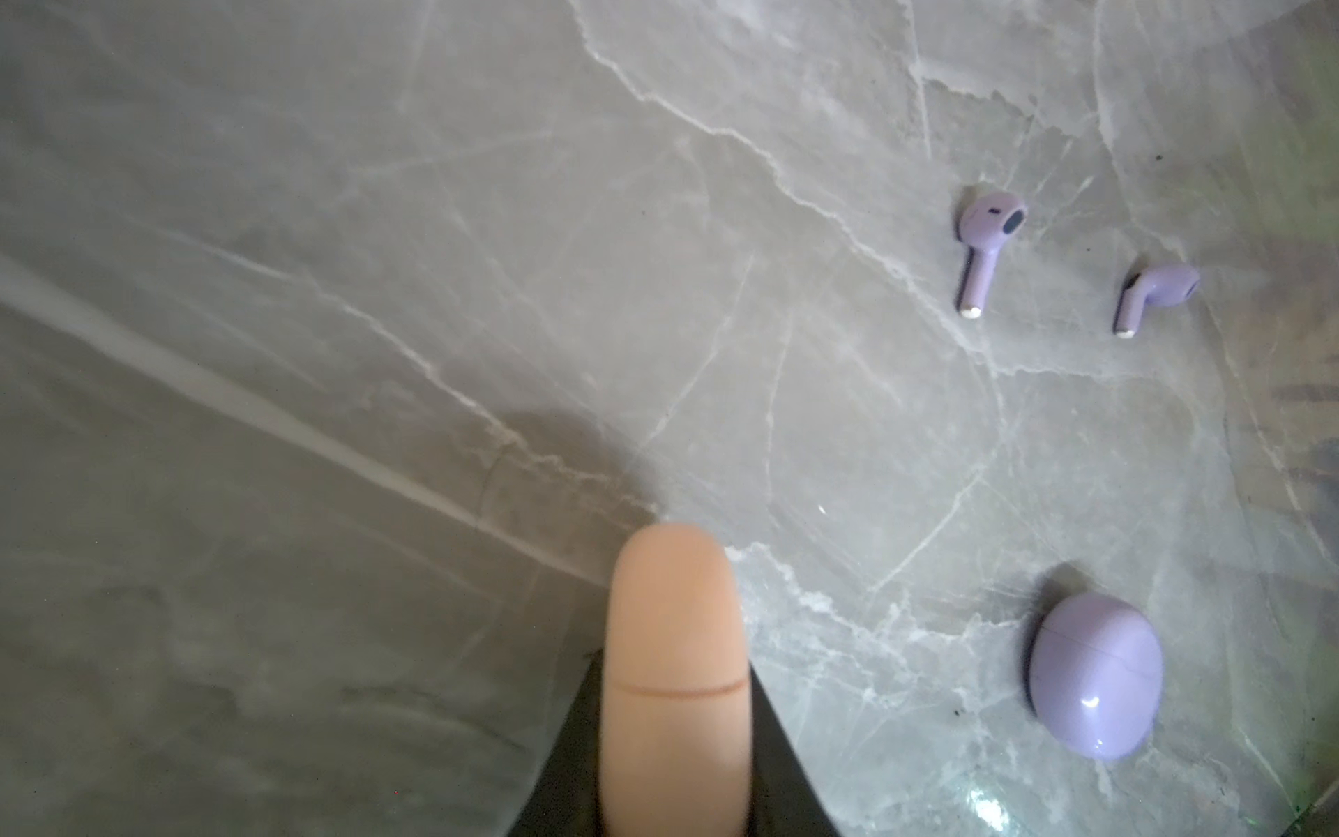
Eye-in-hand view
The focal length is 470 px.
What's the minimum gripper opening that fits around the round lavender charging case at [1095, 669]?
I'd say 0.043 m.
